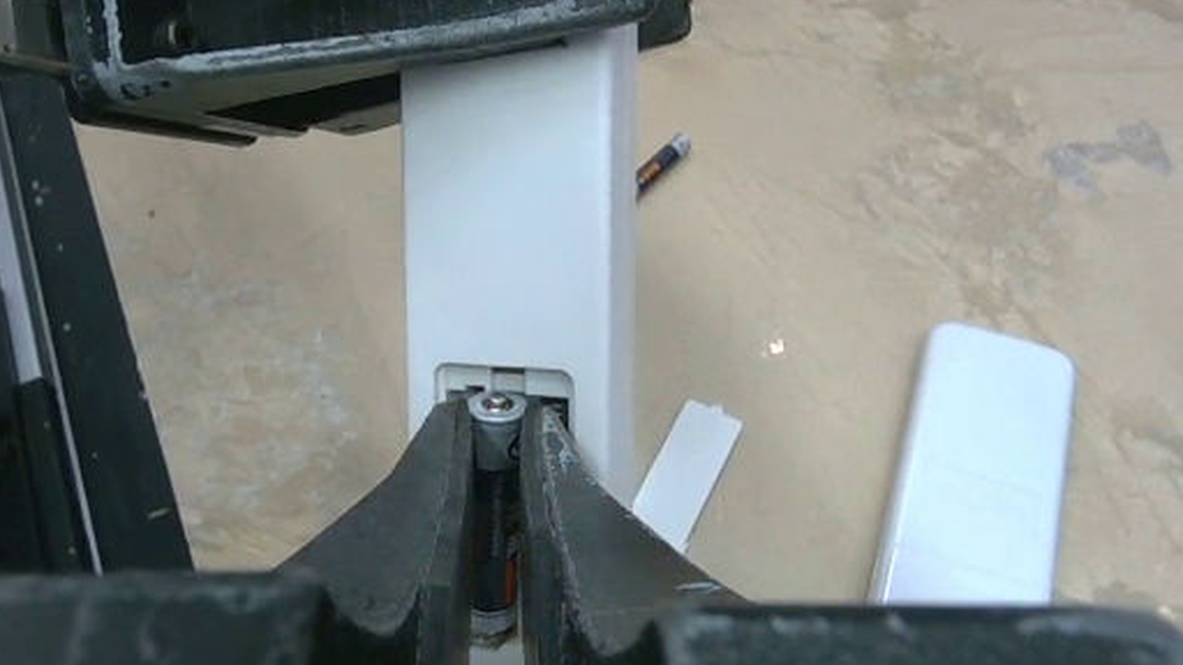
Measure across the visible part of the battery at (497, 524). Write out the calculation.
Actual size ≈ 3.8 cm
Edge pixels: (497, 393), (497, 640)
Size in the image = 640 - 393 = 247 px
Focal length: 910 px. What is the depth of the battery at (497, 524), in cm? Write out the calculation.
Depth = focal length · actual size / size in the image = 910 · 3.8 / 247 = 14.0 cm
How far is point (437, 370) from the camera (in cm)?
14.9
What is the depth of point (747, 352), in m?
0.376
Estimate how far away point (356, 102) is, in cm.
16.9
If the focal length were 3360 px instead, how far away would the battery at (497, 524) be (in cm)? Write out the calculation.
Depth = focal length · actual size / size in the image = 3360 · 3.8 / 247 = 51.7 cm
